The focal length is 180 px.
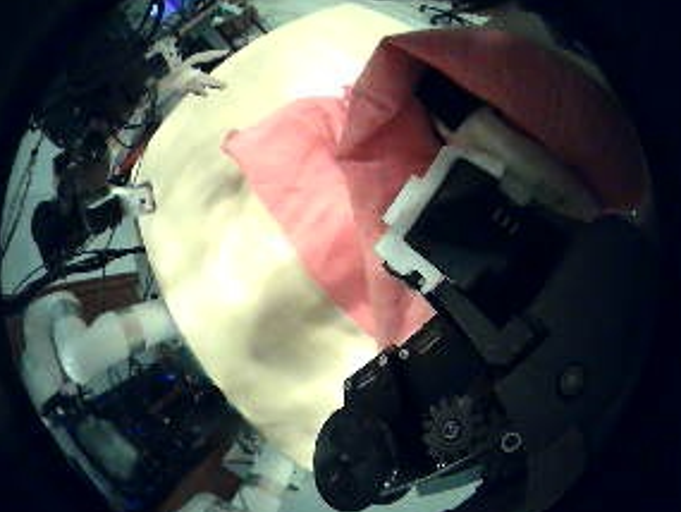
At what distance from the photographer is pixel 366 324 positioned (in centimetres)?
20.8

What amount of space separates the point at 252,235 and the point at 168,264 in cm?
21.9

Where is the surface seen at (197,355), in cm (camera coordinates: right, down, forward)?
(-29.0, 20.5, 27.0)

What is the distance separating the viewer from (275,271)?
0.764 ft

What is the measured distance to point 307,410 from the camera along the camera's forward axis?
24.6cm

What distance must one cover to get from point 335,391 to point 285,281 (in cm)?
18.7

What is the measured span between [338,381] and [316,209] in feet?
0.801

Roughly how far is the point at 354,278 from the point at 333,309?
0.057 meters

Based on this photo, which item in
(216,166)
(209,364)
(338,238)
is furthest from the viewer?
(209,364)

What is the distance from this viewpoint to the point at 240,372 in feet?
0.842

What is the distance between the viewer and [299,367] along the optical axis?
0.788 ft

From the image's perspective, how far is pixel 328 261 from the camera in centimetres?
20.5

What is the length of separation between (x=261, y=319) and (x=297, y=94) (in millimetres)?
345

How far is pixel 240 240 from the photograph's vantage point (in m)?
0.236

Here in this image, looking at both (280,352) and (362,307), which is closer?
(362,307)

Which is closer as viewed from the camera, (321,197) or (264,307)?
(321,197)

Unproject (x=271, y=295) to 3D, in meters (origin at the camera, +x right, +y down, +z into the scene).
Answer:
(-0.096, 0.055, 0.237)

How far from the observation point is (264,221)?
229 mm

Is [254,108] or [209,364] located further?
[209,364]

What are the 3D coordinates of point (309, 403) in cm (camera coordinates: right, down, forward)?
(-4.8, 24.5, 24.4)

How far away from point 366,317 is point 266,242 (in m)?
0.161

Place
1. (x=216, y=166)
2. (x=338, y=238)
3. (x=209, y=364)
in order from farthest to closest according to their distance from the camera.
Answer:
(x=209, y=364), (x=216, y=166), (x=338, y=238)

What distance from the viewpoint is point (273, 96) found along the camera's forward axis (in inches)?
8.42
